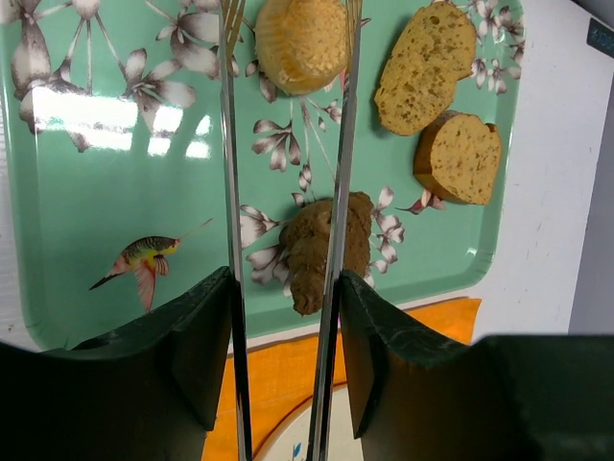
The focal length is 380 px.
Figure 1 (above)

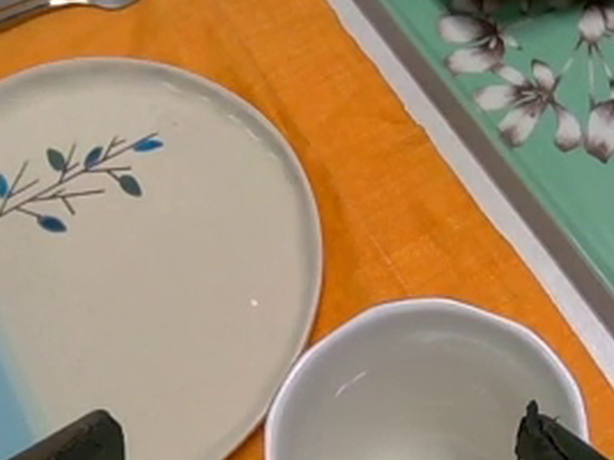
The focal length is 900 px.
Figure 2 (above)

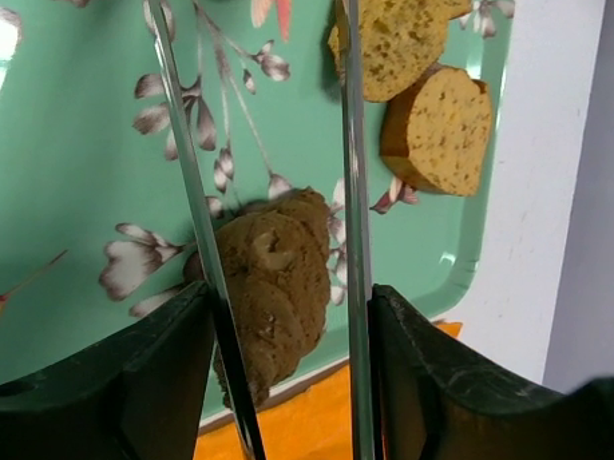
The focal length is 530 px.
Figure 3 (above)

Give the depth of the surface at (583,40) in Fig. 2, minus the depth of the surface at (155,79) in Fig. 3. 18.9 centimetres
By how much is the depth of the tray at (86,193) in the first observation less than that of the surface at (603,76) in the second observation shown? 17.9 centimetres
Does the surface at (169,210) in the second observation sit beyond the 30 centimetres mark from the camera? yes
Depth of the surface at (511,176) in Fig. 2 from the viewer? 38.0 centimetres
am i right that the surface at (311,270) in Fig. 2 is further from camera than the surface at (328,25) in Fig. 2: no
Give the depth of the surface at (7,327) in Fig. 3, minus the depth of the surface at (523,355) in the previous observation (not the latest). -4.5 centimetres
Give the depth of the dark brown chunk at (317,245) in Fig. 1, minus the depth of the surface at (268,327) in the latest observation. 4.3 centimetres
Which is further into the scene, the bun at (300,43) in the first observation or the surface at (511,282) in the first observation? the surface at (511,282) in the first observation
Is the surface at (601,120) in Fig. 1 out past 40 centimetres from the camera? yes
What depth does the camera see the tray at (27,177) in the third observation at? 18.5 centimetres
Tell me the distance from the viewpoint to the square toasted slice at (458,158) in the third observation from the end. 35.5 centimetres
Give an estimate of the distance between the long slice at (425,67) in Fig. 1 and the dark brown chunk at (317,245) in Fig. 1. 17.6 centimetres
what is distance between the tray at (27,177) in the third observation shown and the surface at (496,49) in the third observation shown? 35.7 centimetres
